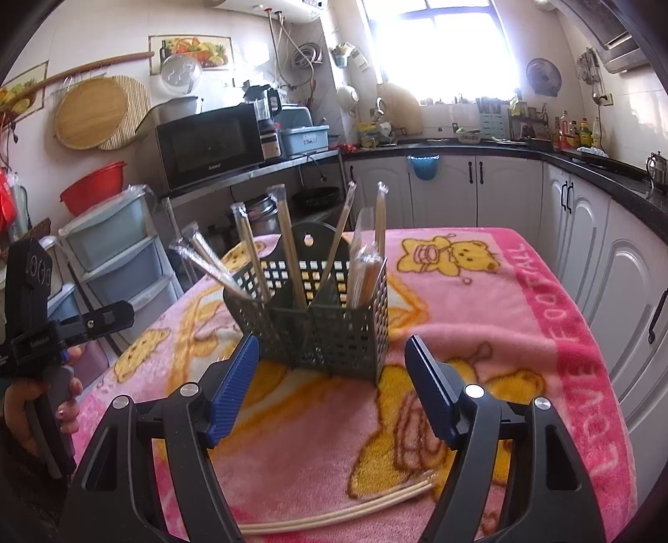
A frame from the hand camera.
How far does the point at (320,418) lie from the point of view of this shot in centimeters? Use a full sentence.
The distance from the camera to the point at (320,418) comes out to 23.7 centimetres.
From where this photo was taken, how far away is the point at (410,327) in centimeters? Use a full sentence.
The photo places the point at (410,327) at a depth of 32.6 centimetres.
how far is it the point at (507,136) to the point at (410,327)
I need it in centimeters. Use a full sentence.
The Euclidean distance from the point at (507,136) to the point at (410,327) measures 183.9 centimetres.
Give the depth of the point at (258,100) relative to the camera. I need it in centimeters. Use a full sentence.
The z-distance from the camera to the point at (258,100) is 102.3 centimetres.
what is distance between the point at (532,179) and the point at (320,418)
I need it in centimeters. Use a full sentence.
The estimated distance from the point at (320,418) to the point at (532,179) is 151.1 centimetres.
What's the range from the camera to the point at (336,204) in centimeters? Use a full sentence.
From where the picture was taken, the point at (336,204) is about 161.8 centimetres away.
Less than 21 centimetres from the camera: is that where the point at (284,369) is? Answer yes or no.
no
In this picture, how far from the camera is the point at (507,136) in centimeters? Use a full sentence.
Looking through the camera, the point at (507,136) is about 130.6 centimetres away.
